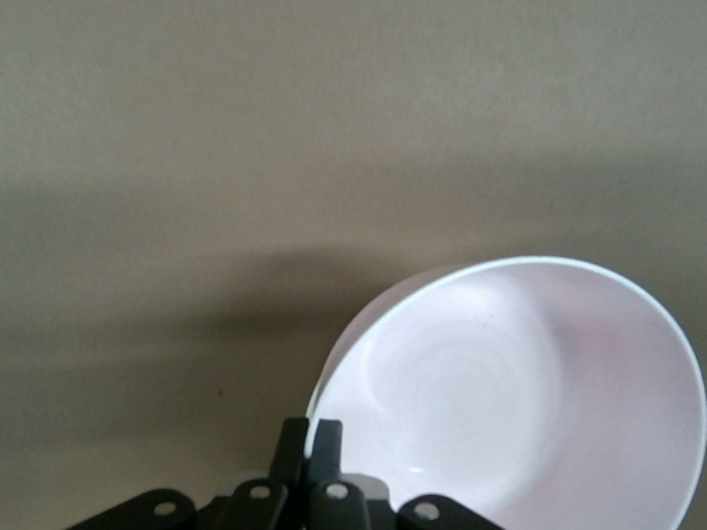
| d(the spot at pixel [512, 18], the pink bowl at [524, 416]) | 0.161 m |
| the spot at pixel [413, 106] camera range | 0.227 m |
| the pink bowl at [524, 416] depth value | 0.210 m |
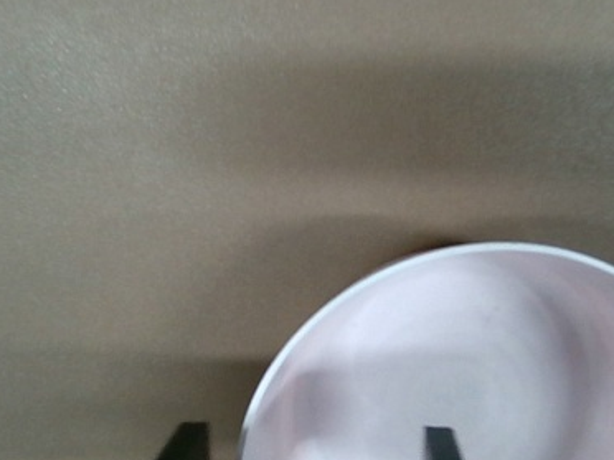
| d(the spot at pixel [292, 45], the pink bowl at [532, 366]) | 0.115 m |
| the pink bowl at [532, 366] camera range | 0.185 m |
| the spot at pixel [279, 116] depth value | 0.175 m |
